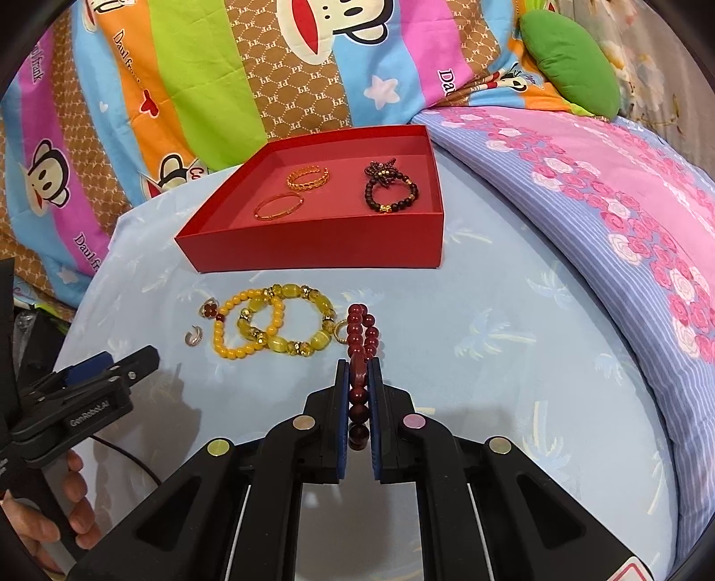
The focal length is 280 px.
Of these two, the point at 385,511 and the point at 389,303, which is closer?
the point at 385,511

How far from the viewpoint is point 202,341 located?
0.201 meters

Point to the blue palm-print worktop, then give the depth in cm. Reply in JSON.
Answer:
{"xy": [513, 313], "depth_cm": 17.3}

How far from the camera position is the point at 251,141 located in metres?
0.388

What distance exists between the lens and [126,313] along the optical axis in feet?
0.813

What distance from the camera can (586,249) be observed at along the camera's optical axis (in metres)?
0.158

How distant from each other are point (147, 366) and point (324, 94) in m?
0.430

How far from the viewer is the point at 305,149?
372 millimetres

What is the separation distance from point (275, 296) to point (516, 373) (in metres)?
0.181

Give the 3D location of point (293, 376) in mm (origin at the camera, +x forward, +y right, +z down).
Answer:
(171, -42, 49)

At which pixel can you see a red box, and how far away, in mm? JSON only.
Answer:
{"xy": [312, 246], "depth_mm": 210}

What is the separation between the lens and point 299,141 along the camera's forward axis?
36.3cm

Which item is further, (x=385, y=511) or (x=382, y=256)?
(x=382, y=256)

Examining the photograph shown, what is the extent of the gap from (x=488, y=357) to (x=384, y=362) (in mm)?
66

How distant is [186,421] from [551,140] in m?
0.528

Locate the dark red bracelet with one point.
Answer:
(359, 333)

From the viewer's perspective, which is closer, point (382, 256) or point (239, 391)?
point (239, 391)

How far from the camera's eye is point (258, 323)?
0.204 meters

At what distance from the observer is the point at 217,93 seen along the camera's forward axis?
31.9 cm

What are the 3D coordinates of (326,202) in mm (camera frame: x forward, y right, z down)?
(301, -37, -111)
